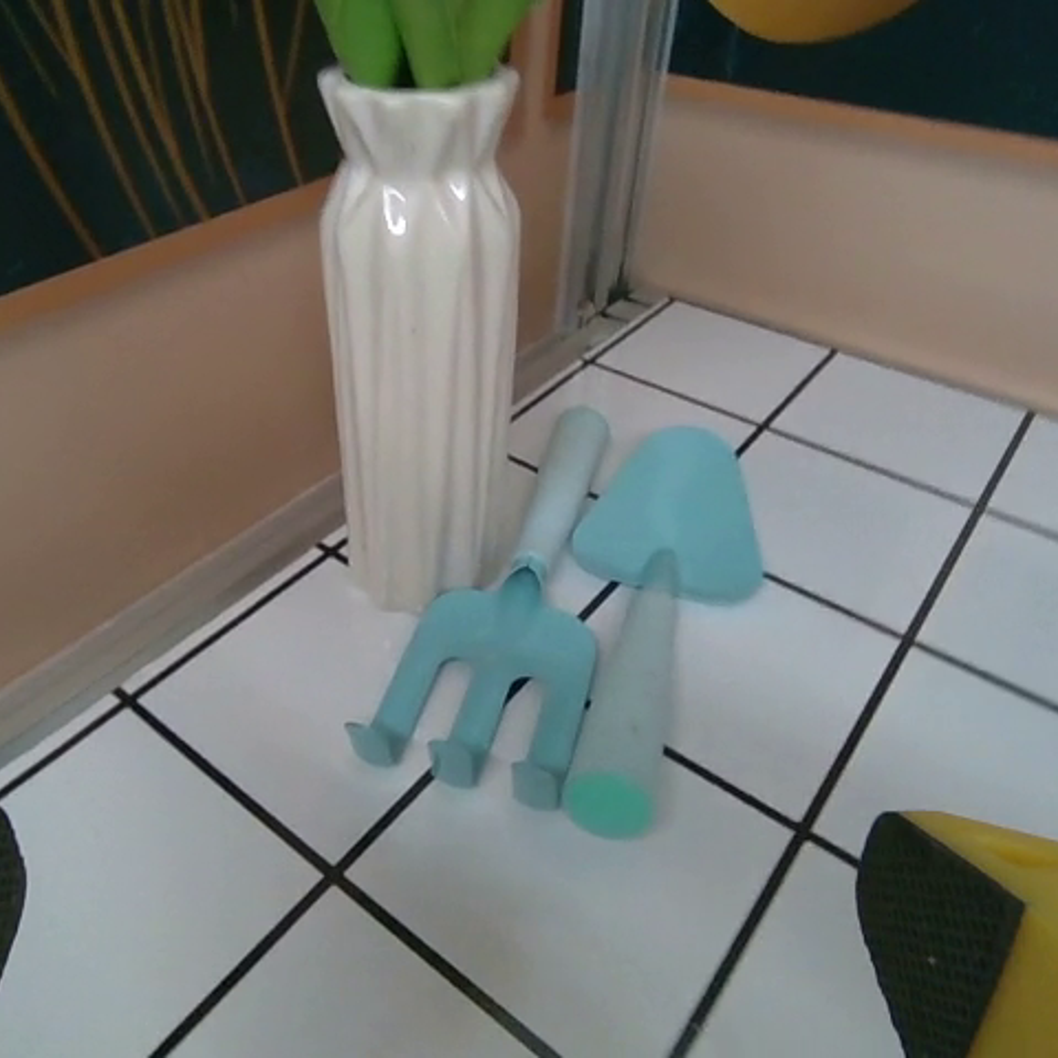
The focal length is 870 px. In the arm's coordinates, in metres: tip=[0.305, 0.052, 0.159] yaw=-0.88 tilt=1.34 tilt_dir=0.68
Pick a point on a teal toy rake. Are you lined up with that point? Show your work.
Teal toy rake: at (488, 651)
Where the gripper would land if lowered straight down: below the picture
Offset right in the picture ≈ 0.023 m
Offset up in the picture ≈ 0.160 m
Picture right, in the arm's axes = (cos(yaw), sin(yaw)) = (cos(-0.88), sin(-0.88)) = (0.637, -0.771)
Picture up, in the arm's axes = (-sin(yaw), cos(yaw)) = (0.771, 0.637)
Move = offset right × picture right + offset up × picture up = 0.023 × (0.637, -0.771) + 0.160 × (0.771, 0.637) = (0.138, 0.084) m
Goal = tip + move = (0.305, 0.052) + (0.138, 0.084) = (0.443, 0.136) m
Length of the move = √(0.138² + 0.084²) = 0.162 m
Lined up (within 0.02 m)? 0.162 ≥ 0.02, so no
